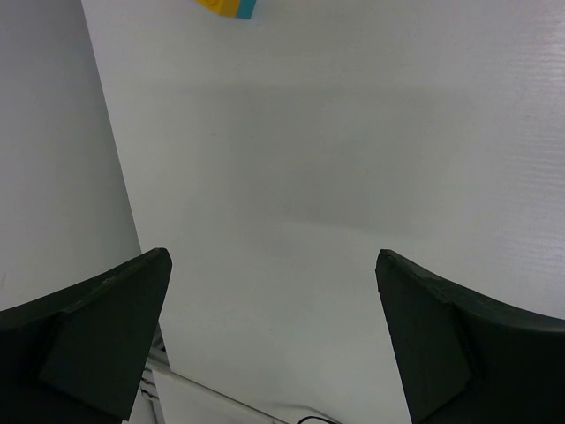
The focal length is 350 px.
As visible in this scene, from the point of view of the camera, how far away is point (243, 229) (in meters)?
0.33

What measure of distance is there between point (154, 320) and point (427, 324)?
99mm

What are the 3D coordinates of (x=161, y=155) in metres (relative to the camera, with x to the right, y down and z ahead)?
(-0.120, -0.060, 0.334)

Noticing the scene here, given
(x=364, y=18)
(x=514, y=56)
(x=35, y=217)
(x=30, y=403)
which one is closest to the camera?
(x=30, y=403)

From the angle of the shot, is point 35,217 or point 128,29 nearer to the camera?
point 128,29

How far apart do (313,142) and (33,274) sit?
346 millimetres

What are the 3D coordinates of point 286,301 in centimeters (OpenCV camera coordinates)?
(0.2, 8.3, 33.7)

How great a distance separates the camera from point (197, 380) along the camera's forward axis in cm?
46.7

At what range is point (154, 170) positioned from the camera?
1.137 ft

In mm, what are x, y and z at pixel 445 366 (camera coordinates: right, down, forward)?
(40, 38, 86)

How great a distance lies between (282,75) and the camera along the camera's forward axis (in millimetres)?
249

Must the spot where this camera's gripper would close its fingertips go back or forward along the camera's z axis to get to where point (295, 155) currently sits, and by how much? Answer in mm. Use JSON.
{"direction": "forward", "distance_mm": 121}

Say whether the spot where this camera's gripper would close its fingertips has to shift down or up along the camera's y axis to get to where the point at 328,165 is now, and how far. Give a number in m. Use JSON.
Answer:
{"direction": "up", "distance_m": 0.055}

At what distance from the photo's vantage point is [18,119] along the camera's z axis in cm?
33.7

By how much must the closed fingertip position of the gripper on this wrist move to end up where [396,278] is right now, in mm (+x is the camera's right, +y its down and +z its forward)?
(45, 6, -28)

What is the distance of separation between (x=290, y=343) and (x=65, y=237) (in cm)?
28.9

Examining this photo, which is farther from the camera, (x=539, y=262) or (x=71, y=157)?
(x=71, y=157)

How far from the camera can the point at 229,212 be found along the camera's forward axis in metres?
0.32

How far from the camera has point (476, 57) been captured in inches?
7.67

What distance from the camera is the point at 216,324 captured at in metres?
0.40

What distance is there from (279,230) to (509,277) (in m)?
0.18

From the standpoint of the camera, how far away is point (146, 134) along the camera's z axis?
0.33 meters

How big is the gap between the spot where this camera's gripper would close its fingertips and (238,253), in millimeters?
195

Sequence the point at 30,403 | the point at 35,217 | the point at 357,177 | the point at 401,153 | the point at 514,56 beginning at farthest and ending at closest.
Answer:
the point at 35,217 → the point at 357,177 → the point at 401,153 → the point at 514,56 → the point at 30,403

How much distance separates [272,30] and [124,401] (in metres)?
0.23

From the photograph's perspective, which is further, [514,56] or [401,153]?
[401,153]

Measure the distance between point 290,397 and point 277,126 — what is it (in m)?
0.30
